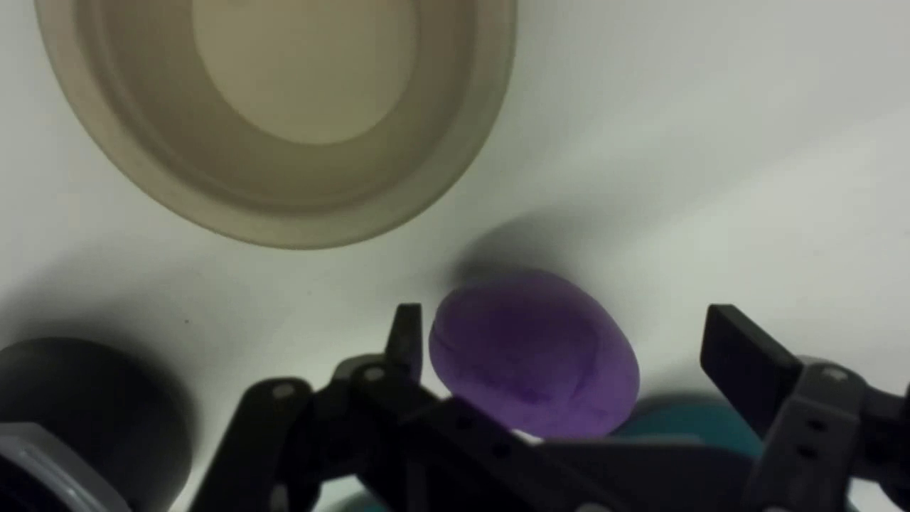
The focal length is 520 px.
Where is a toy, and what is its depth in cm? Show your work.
Location: (533, 355)
Edges: (446, 297), (629, 412)
Apparent span = √((629 - 446)² + (412 - 297)²) = 216 px
Real span ≈ 8.1 cm
Depth = focal length × real span / apparent span = 520 × 8.1 / 216 = 19.5 cm
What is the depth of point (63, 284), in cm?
24.4
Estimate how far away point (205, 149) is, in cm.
20.2
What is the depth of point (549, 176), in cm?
22.1
